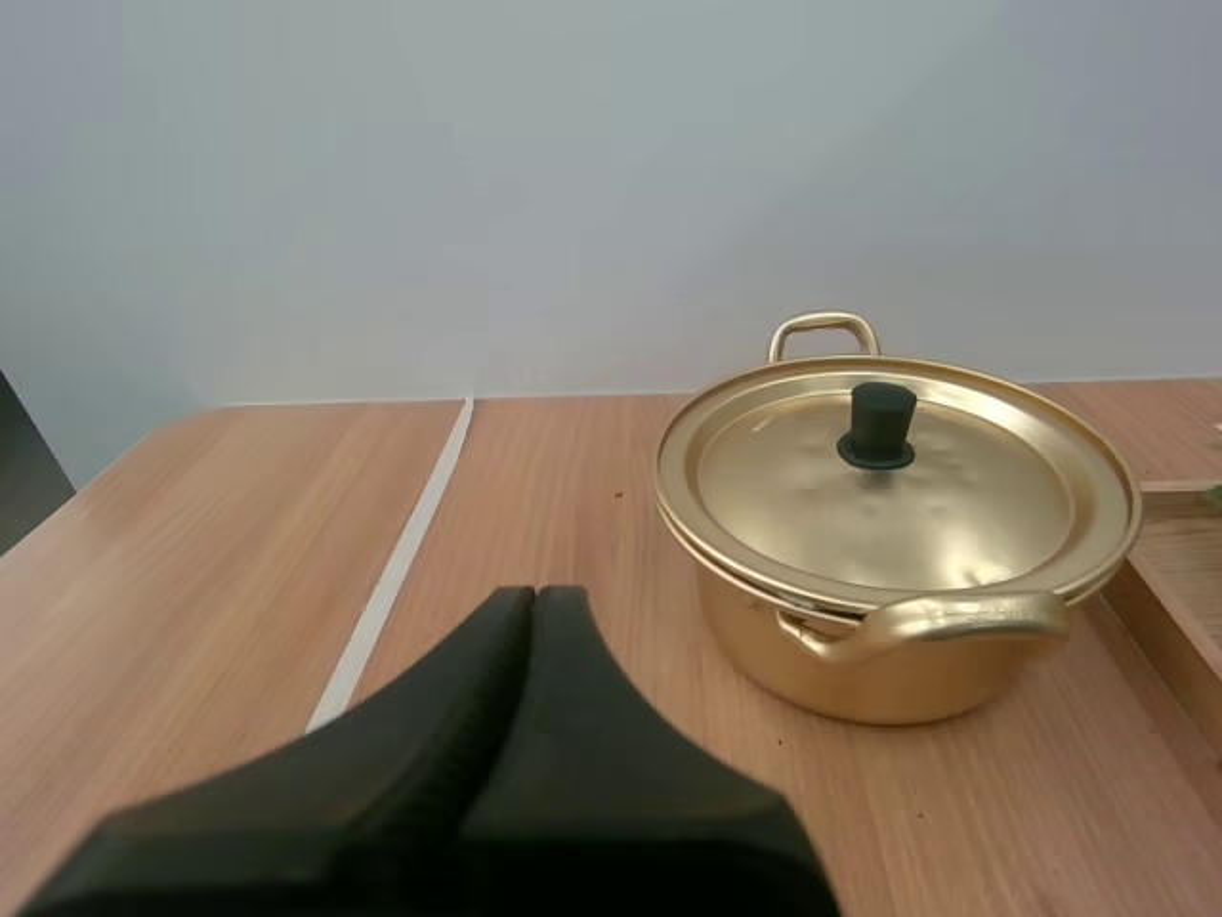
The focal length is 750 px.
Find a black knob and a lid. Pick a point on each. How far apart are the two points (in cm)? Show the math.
Black knob: at (875, 444), depth ~ 27.0 cm
Lid: at (863, 482), depth ~ 26.4 cm
Difference across the image ~ 1.5 cm
Depth difference = 27.0 - 26.4 = 0.6 cm
Distance = sqrt(difference across the image**2 + depth difference**2) = sqrt(1.5**2 + 0.6**2) = 1.6 cm
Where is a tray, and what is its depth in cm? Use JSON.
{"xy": [1165, 593], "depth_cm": 28.1}
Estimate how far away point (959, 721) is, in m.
0.268
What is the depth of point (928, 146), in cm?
40.9
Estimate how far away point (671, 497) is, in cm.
27.3
